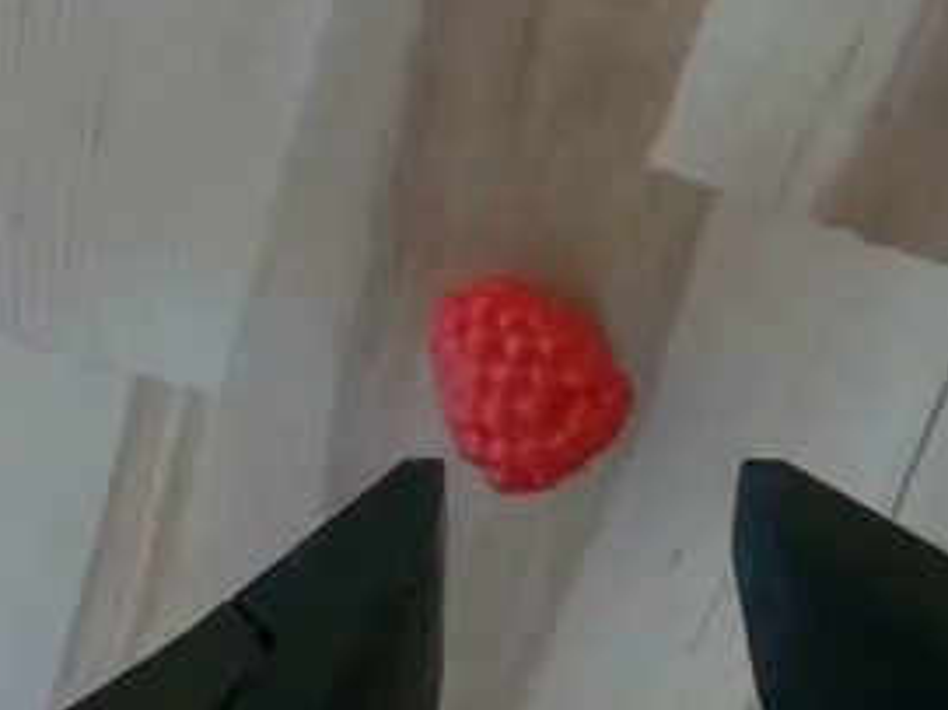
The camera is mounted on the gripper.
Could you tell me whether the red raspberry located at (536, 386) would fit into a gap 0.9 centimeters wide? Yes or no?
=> No
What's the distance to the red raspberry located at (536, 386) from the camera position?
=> 14.1 centimeters
